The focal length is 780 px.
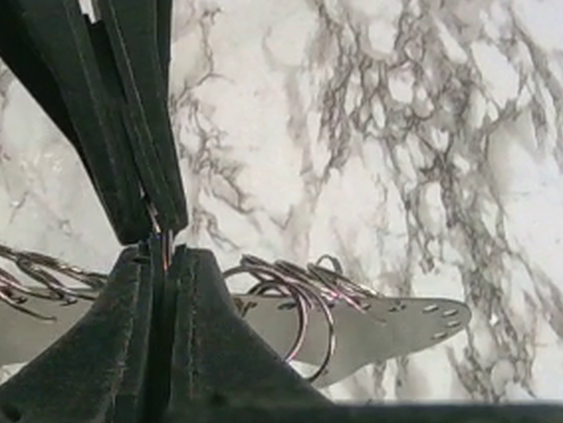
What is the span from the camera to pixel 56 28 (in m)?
0.143

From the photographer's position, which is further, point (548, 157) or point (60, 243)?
point (548, 157)

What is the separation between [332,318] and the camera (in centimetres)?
17.5

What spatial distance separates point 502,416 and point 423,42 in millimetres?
589

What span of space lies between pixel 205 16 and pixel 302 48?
0.073 meters

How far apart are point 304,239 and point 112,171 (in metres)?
0.338

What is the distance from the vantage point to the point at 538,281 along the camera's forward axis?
1.850 ft

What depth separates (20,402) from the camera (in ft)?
0.248

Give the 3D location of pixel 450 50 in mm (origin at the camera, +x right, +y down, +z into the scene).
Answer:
(130, -125, 608)

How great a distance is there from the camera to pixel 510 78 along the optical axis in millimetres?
626

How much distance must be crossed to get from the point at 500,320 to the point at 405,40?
21.5 cm

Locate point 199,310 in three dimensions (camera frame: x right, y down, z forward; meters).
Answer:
(-0.011, 0.013, 0.106)

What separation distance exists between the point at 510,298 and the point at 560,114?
0.176 m

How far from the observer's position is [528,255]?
568 mm

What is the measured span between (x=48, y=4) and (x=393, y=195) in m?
0.411

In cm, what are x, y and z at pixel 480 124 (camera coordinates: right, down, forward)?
(14.7, -6.6, 59.4)

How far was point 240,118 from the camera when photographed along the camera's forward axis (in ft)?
1.646

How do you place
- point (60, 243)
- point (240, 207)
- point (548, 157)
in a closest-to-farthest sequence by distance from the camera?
point (60, 243), point (240, 207), point (548, 157)

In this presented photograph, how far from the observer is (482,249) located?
0.552 metres

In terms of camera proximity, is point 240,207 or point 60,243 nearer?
point 60,243

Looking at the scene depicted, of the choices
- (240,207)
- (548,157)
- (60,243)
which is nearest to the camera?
(60,243)

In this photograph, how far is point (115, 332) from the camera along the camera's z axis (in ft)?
0.320
